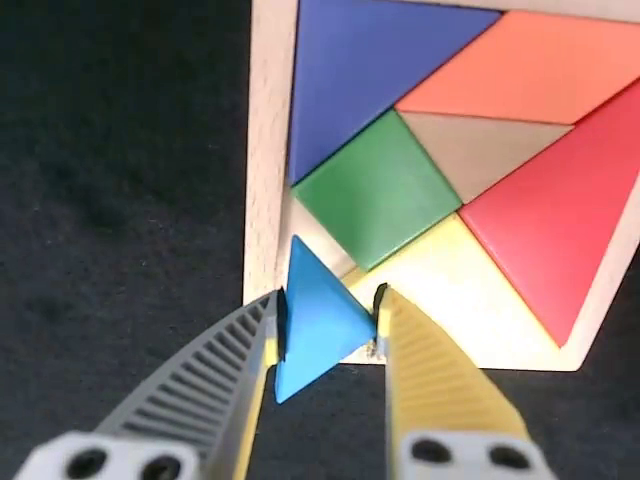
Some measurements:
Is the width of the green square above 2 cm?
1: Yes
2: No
1
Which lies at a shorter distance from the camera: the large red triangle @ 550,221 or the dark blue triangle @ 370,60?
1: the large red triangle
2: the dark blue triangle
2
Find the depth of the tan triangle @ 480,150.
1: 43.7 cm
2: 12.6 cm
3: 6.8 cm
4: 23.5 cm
2
